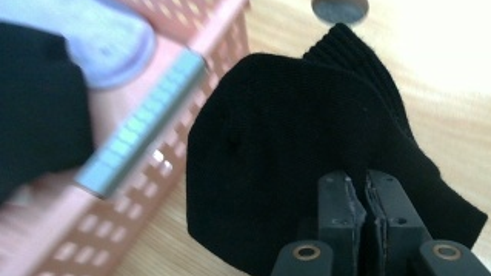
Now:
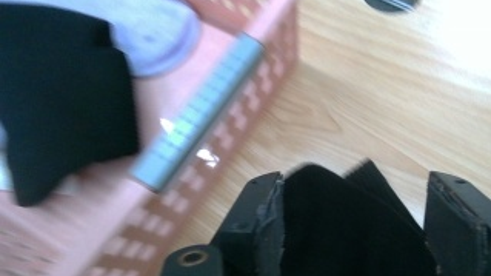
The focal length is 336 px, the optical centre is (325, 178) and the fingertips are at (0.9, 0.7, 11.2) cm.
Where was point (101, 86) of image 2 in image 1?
[53, 98]
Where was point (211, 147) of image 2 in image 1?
[163, 155]
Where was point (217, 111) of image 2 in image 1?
[161, 121]
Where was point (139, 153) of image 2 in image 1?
[86, 162]
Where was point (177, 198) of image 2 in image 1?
[130, 204]
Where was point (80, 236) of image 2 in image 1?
[27, 242]
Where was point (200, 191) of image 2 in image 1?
[154, 198]
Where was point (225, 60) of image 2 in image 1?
[169, 74]
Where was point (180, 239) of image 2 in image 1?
[136, 245]
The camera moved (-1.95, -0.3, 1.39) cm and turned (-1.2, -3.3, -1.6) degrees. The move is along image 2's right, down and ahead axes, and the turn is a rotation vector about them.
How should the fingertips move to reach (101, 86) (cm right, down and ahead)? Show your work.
Same point in image 1: (53, 98)
Lens distortion: small
With the camera's turn undone = (53, 98) rotated by (1.2, 3.3, 1.6) degrees = (85, 87)
Disparity in x = 85 - 101 = -16 px
Pixels from centre = 85 - 325 = -240 px
Depth = (focal length × move right - pixels from centre × move ahead) / disparity = (336 × (-1.95) - (-240) × 1.39) / (-16) = (-655.2 - (-333.6)) / (-16) = -321.6 / (-16) = 20.1 cm
Right of the camera ≈ -13.6 cm
Down from the camera ≈ -5.6 cm
From the fingertips = (right, down, depth) - fingertips = (-13.6, -5.6, 20.1) - (0.9, 0.7, 11.2) = (-14.5, -6.3, 8.9) cm
Is that point where the fingertips would close? no
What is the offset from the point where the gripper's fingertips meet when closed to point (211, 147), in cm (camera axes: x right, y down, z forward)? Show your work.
Same point in image 1: (163, 155)
Lens distortion: small
With the camera's turn undone = (163, 155) rotated by (1.2, 3.3, 1.6) degrees = (187, 144)
Disparity in x = 187 - 211 = -24 px
Pixels from centre = 187 - 325 = -138 px
Depth = (focal length × move right - pixels from centre × move ahead) / disparity = (336 × (-1.95) - (-138) × 1.39) / (-24) = (-655.2 - (-191.82)) / (-24) = -463.38 / (-24) = 19.3 cm
Right of the camera = (x - centre x) × depth / focal length = (211 - 325) × 19.3 / 336 = -6.5 cm
Down from the camera = (y - centre y) × depth / focal length = (147 - 178) × 19.3 / 336 = -1.8 cm
From the fingertips = (right, down, depth) - fingertips = (-6.5, -1.8, 19.3) - (0.9, 0.7, 11.2) = (-7.4, -2.5, 8.1) cm
Is that point where the fingertips would close? no
